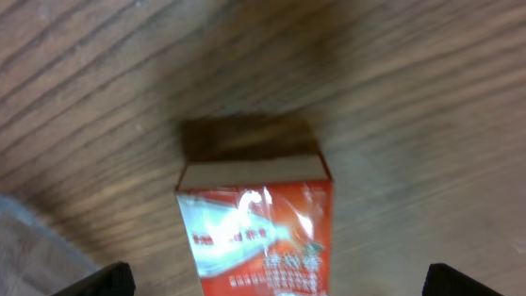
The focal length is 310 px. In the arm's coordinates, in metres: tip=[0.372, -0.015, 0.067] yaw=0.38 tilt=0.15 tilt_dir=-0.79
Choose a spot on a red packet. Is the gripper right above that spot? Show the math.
Red packet: at (254, 204)
Where the gripper would land: (268, 190)
Error right in the picture ≈ -0.006 m
Error up in the picture ≈ -0.006 m
Picture right, in the arm's axes = (cos(yaw), sin(yaw)) = (cos(0.38), sin(0.38)) = (0.929, 0.371)
Picture up, in the arm's axes = (-sin(yaw), cos(yaw)) = (-0.371, 0.929)
Move = error right * picture right + error up * picture up = -0.006 * (0.929, 0.371) + (-0.006) * (-0.371, 0.929) = (-0.003, -0.008) m
Goal = tip + move = (0.372, -0.015) + (-0.003, -0.008) = (0.369, -0.023) m
Length of the move = sqrt((-0.003)^2 + (-0.008)^2) = 0.009 m
Lined up (within 0.02 m)? 0.009 < 0.02, so yes
